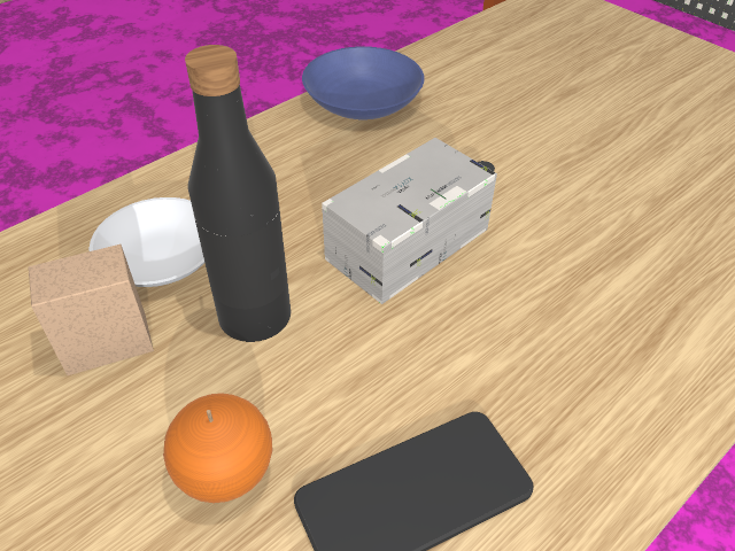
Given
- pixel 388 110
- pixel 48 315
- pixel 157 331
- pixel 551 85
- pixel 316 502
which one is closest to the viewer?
pixel 316 502

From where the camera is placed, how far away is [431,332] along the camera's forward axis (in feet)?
1.851

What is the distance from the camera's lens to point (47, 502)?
0.462 meters

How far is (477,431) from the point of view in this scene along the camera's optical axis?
492mm

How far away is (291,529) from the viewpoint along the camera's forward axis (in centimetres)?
45.0

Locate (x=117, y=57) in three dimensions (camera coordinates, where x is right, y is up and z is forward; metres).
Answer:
(-0.881, 0.768, 2.460)

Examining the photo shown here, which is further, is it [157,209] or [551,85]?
[551,85]

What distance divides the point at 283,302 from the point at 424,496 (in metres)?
0.185

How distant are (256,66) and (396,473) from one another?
7.142 feet

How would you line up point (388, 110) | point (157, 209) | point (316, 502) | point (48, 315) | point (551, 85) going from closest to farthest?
point (316, 502) < point (48, 315) < point (157, 209) < point (388, 110) < point (551, 85)

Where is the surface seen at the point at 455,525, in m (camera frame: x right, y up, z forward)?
(0.056, -0.159, 0.444)

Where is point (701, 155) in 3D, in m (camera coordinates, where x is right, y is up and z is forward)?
(0.350, 0.126, 0.731)

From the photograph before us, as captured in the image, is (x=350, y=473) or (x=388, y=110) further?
(x=388, y=110)

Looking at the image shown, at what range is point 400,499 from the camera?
1.495 ft

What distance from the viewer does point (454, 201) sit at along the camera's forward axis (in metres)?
0.575

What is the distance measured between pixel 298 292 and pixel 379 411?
0.449 feet

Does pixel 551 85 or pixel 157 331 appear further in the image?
pixel 551 85

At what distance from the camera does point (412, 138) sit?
29.53 inches

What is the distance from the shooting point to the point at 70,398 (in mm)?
518

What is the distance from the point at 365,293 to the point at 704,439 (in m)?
0.279

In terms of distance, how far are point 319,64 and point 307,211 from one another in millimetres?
227

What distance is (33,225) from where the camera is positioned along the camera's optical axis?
65.1cm

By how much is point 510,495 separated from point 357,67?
544mm
